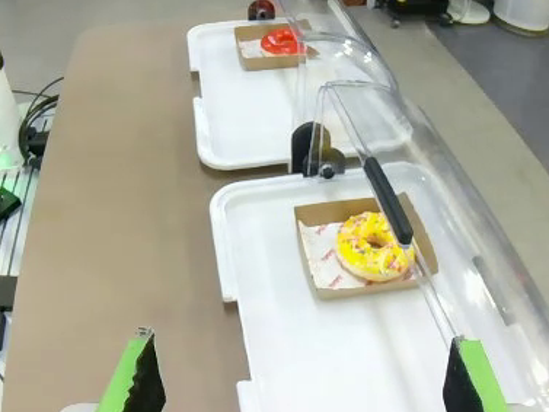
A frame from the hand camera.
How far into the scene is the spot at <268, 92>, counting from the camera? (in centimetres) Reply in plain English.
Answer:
Estimated at 87.5 cm.
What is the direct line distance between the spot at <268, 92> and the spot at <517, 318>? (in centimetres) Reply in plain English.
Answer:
Around 61.7 cm.
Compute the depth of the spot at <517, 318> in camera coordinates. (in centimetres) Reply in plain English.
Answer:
About 35.4 cm from the camera.
